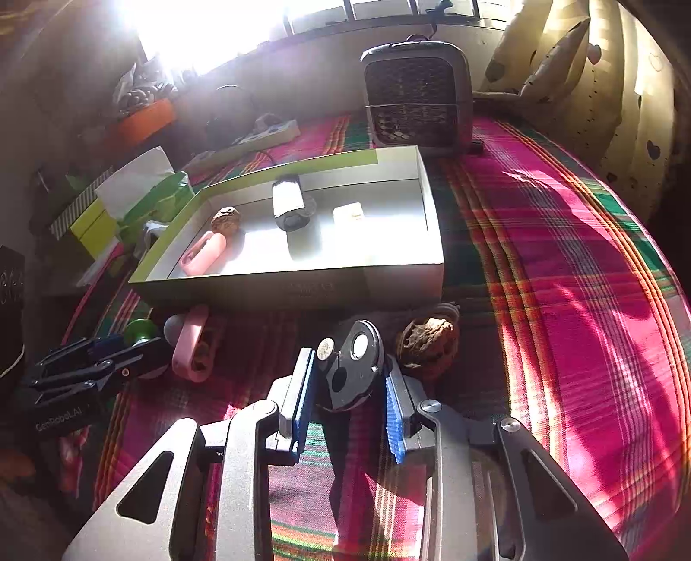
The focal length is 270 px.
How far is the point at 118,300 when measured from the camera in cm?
23.4

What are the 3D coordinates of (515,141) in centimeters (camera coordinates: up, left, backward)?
(20.3, -23.5, -26.6)

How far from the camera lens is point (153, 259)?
0.201 m

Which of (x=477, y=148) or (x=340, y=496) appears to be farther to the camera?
(x=477, y=148)

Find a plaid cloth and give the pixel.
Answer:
[584,281]

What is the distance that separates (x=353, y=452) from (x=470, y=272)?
120 millimetres

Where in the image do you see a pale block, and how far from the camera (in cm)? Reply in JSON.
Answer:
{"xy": [348, 214], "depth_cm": 17.0}

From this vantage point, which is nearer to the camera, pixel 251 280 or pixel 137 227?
pixel 251 280

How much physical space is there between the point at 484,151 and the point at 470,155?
0.025m

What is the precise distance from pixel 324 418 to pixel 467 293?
0.103 meters

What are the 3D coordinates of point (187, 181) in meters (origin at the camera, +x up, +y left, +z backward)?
(0.153, 0.220, -0.308)

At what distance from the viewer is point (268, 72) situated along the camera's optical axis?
437mm

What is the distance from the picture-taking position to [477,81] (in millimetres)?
346

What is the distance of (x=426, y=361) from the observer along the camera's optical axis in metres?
0.101

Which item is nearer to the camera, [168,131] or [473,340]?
[473,340]

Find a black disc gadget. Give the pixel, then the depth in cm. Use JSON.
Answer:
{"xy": [352, 367], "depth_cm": 10.5}

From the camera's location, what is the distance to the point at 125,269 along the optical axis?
27.7 centimetres

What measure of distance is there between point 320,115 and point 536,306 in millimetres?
587

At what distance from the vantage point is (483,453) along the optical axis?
2.41 inches

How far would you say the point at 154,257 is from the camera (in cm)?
20.3
